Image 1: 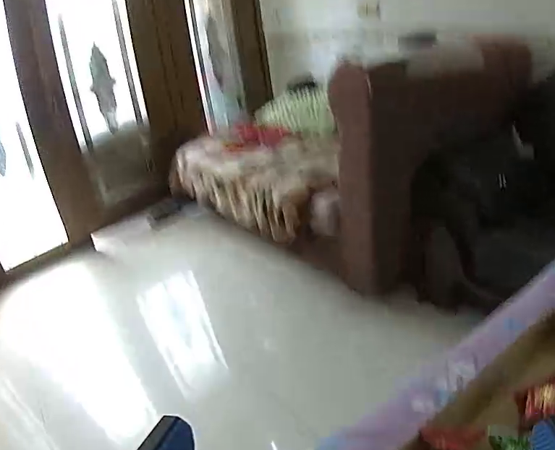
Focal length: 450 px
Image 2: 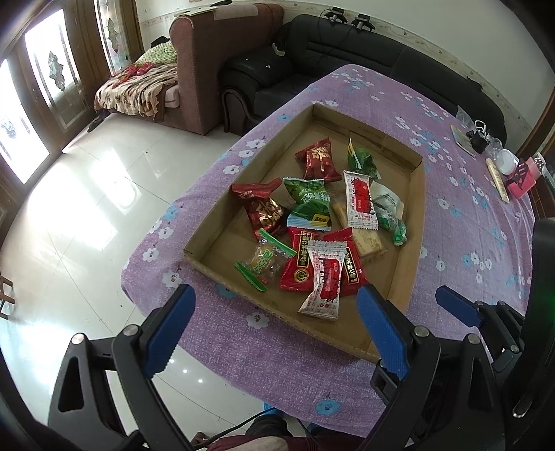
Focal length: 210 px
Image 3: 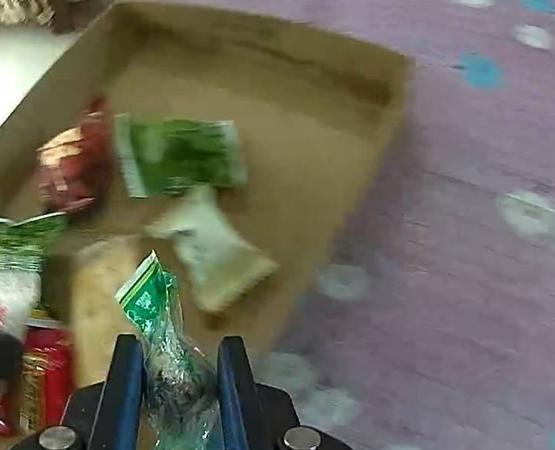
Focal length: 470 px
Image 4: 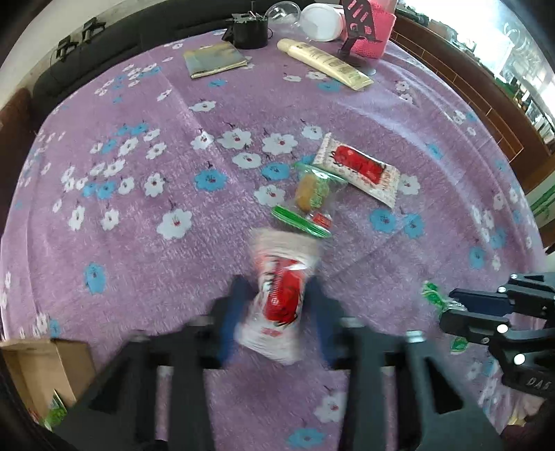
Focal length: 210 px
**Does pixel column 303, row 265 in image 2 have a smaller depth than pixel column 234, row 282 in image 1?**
Yes

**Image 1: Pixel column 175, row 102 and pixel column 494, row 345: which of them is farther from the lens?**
Pixel column 175, row 102

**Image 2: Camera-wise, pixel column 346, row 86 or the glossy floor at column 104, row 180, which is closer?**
Pixel column 346, row 86

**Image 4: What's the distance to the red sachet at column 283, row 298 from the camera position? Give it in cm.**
10 cm

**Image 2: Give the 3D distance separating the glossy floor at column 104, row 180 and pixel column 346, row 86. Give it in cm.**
162 cm

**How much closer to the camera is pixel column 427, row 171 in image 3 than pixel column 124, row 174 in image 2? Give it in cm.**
99 cm

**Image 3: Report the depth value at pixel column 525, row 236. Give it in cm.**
19 cm

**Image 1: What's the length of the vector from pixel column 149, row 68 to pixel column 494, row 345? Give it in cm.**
285 cm

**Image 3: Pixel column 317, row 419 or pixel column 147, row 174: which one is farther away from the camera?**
Pixel column 147, row 174

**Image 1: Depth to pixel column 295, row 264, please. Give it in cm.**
201 cm

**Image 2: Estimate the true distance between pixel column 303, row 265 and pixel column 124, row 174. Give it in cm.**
155 cm

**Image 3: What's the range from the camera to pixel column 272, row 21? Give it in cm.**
22 cm

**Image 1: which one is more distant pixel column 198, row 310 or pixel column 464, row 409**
Pixel column 198, row 310

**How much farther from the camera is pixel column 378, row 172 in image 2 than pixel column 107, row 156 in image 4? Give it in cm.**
11 cm

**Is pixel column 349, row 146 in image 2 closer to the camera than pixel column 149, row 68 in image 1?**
Yes

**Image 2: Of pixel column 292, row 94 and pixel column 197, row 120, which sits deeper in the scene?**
Pixel column 197, row 120

